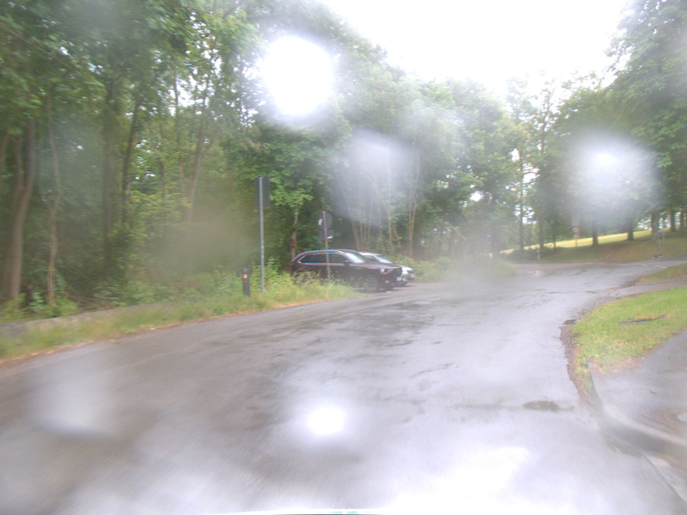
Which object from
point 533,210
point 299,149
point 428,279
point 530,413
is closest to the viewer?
point 530,413

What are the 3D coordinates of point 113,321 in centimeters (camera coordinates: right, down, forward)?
(-432, 115, 1289)

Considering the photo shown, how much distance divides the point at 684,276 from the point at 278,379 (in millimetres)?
20993

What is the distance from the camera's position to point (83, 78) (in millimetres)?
12271

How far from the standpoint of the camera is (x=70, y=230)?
28.6 metres

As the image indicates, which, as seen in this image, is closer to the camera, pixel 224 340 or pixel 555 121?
pixel 224 340

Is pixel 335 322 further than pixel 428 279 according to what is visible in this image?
No

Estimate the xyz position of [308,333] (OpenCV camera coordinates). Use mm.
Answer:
(-604, 1265, 12070)

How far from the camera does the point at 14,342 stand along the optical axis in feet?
32.8

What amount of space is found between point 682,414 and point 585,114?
6034 centimetres

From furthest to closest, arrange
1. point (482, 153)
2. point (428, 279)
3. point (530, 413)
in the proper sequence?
point (482, 153), point (428, 279), point (530, 413)

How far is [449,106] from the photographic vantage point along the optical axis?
4431 cm

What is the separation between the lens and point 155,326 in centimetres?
1329

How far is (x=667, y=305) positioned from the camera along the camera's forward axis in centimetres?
1424

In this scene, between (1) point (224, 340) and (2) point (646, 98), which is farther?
(2) point (646, 98)

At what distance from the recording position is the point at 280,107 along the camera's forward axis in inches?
1658

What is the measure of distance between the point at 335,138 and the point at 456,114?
383 inches

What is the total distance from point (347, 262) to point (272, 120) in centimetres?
1582

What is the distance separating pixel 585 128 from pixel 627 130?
37706 mm

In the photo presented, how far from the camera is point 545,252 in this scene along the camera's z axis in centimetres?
7293

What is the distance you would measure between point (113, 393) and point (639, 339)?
7.43 metres

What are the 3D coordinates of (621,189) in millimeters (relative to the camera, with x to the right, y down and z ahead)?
(23419, -5429, 59134)

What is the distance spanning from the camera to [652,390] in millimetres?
7094
